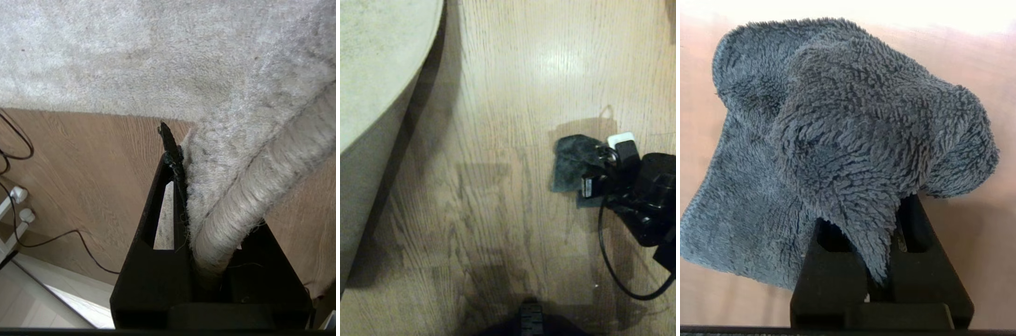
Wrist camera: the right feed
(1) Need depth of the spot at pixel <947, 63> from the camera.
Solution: 5.1 in
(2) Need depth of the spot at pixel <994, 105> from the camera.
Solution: 5.4 in
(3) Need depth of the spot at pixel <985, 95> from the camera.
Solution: 5.3 in
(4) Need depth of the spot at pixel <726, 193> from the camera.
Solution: 5.6 in
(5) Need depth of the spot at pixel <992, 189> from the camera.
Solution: 5.9 in
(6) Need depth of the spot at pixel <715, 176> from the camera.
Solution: 5.5 in
